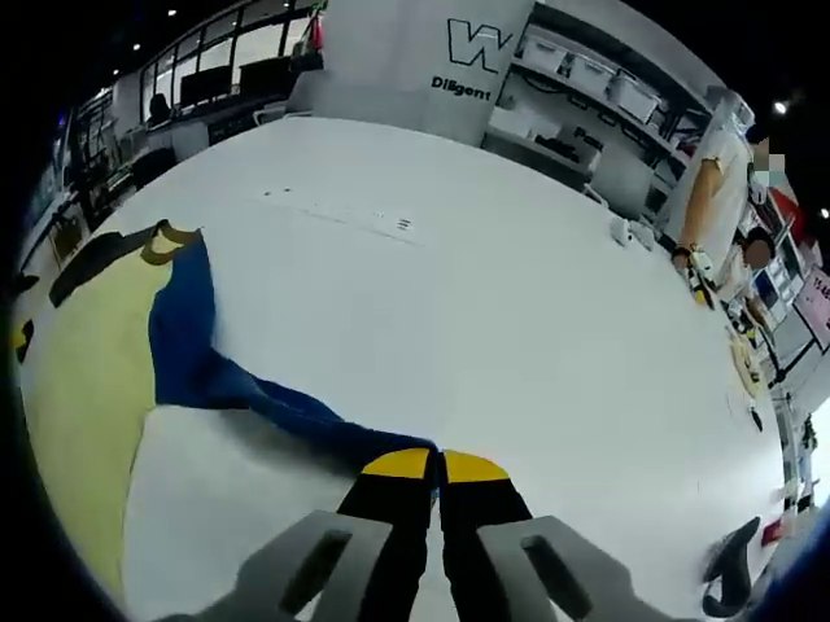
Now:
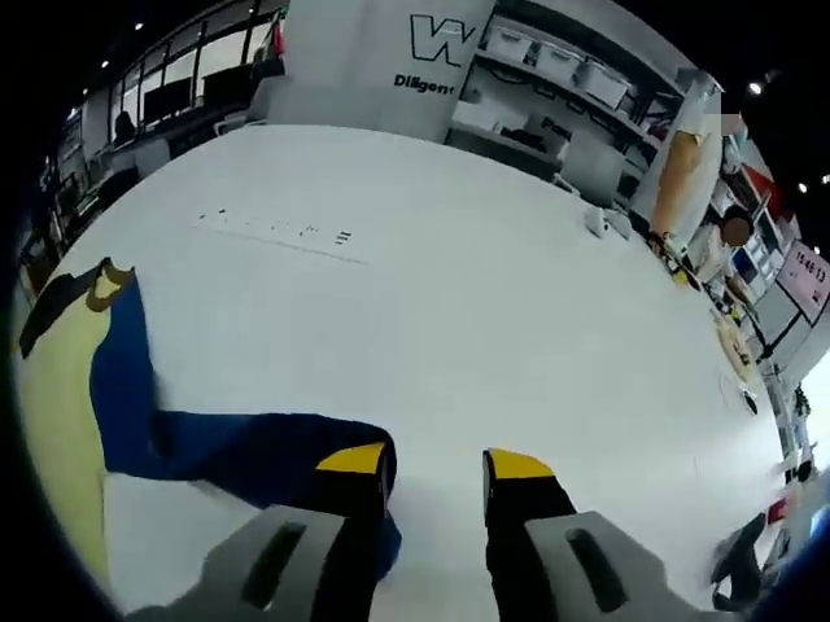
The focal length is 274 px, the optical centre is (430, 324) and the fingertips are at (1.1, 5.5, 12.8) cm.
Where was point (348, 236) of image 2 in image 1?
[407, 223]
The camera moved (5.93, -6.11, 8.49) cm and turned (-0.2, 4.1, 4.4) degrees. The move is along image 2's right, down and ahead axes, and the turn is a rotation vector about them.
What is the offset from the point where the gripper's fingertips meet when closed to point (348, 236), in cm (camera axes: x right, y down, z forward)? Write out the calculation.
Match in image 1: (407, 223)
Lens distortion: too large to triangulate
Depth ≈ 29.2 cm
Right of the camera ≈ -9.4 cm
Down from the camera ≈ -10.1 cm
From the fingertips = (right, down, depth) − fingertips = (-9.4, -10.1, 29.2) − (1.1, 5.5, 12.8) = (-10.5, -15.6, 16.4) cm
Between the fingers? no
